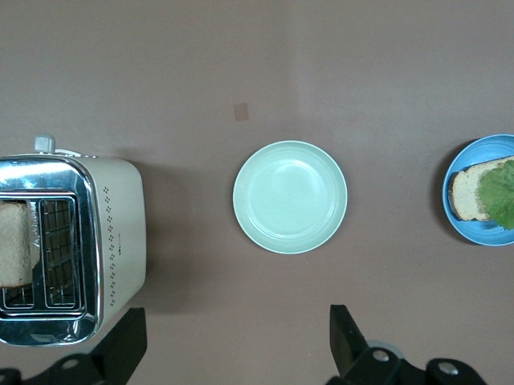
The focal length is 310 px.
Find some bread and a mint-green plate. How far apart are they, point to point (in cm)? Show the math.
Bread: pixel (14, 253), depth ≈ 38.0 cm
Mint-green plate: pixel (290, 188), depth ≈ 55.7 cm
Offset in the image plane ≈ 36.7 cm
Depth offset = 55.7 - 38.0 = 17.7 cm
Distance = √(offset in the image plane² + depth offset²) = √(36.7² + 17.7²) = 40.7 cm
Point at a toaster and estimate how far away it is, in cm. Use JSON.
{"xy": [74, 228], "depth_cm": 38.6}
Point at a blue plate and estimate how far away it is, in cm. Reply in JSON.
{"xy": [486, 233], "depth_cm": 55.9}
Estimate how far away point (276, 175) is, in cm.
55.4
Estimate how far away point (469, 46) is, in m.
0.543
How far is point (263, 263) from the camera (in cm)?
57.7
